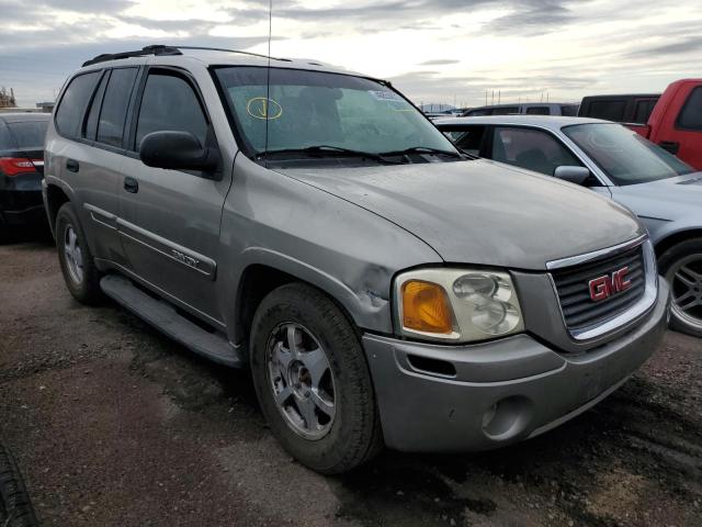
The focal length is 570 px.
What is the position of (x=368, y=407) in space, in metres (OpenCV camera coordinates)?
(0.06, 0.54, 2.14)

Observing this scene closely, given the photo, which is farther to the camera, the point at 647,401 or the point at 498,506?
the point at 647,401

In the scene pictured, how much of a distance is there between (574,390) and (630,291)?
666mm

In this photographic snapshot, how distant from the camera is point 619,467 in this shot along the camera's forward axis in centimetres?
260

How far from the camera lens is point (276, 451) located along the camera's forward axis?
2.71 meters

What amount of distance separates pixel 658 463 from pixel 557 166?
2755 millimetres

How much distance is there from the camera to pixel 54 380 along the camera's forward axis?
134 inches

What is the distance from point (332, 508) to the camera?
2314 millimetres

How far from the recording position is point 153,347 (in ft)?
12.7

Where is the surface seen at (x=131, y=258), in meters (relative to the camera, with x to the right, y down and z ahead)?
(-1.41, -0.03, 3.68)

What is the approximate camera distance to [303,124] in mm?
3018

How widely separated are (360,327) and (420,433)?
0.44 metres

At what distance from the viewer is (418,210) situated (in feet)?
7.38

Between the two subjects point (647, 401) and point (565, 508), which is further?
point (647, 401)

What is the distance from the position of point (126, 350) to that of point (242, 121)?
186 cm

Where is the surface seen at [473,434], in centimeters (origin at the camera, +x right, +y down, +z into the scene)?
(43, 60, 203)

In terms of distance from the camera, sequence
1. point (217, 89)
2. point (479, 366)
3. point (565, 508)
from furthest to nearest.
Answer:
point (217, 89) → point (565, 508) → point (479, 366)

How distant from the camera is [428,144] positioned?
3.47 metres

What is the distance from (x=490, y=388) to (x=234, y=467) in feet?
4.23

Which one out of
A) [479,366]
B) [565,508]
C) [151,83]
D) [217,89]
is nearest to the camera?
[479,366]

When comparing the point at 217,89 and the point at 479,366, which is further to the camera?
the point at 217,89

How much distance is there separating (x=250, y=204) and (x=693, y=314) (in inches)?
135

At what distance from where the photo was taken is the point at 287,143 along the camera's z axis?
2859mm
